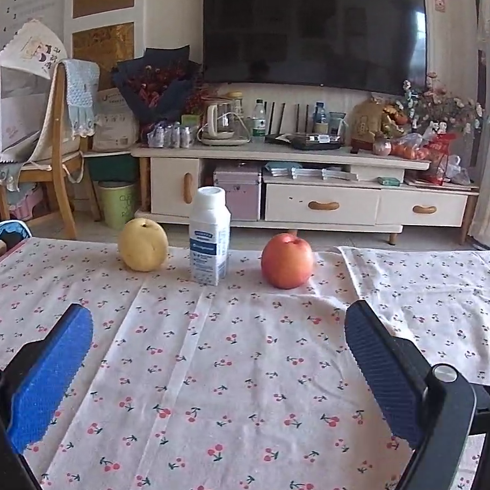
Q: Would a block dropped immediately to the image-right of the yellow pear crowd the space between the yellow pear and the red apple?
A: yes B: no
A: A: yes
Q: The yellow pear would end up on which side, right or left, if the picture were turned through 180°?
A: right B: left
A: A: right
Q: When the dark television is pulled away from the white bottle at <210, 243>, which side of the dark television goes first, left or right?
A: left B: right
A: B: right
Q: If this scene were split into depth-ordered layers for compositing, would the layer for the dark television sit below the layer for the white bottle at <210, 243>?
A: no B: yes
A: B: yes
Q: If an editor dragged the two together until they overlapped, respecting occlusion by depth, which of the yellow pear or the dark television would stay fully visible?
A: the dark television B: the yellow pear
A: B: the yellow pear
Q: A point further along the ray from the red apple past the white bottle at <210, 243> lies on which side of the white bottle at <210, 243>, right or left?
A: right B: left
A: B: left
